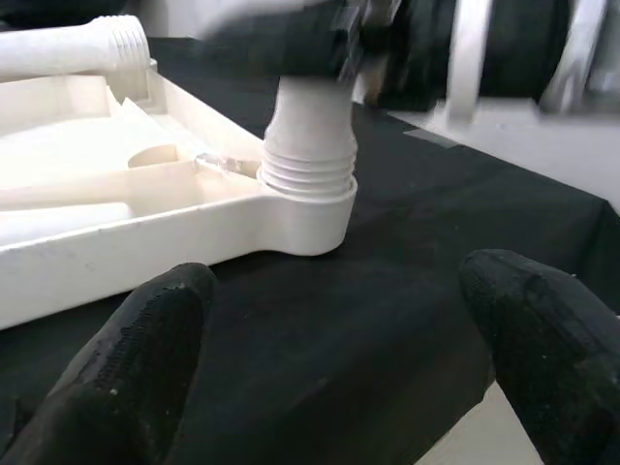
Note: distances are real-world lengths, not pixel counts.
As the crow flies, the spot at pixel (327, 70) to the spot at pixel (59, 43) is 29.4 cm.
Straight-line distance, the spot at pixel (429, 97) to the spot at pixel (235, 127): 16.5 cm.
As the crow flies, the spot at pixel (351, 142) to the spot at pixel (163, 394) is 15.6 cm.
